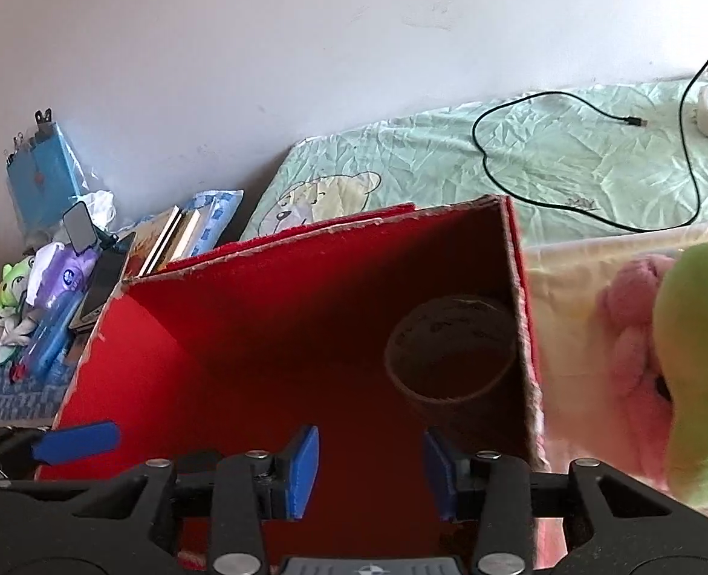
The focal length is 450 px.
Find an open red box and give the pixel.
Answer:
(263, 307)

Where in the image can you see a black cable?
(634, 121)

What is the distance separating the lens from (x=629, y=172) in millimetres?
358

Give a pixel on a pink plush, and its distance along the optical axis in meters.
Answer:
(638, 349), 0.215 meters

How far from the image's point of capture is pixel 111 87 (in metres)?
0.598

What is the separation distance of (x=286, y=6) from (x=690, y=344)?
1.835 feet

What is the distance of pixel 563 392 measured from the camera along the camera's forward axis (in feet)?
0.827

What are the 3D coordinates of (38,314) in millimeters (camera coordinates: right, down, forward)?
(-518, 32, 609)

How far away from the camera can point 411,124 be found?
21.71 inches

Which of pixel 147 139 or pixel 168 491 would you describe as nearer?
pixel 168 491

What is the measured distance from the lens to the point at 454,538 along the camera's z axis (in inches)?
8.56

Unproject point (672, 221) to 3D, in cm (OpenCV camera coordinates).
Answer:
(26.1, -6.0, 30.3)

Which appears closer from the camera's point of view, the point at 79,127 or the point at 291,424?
the point at 291,424

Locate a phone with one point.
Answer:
[106, 283]

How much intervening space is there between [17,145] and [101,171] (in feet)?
0.738

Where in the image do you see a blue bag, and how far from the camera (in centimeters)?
[42,174], 68.3 centimeters

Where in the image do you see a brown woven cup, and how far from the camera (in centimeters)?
[453,355], 29.6 centimeters

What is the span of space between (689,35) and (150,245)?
0.766 m

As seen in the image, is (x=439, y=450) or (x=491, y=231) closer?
(x=439, y=450)

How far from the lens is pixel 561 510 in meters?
0.076

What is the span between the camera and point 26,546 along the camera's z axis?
0.048 metres

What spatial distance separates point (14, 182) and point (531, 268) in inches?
37.58

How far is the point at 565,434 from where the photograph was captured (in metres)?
0.234
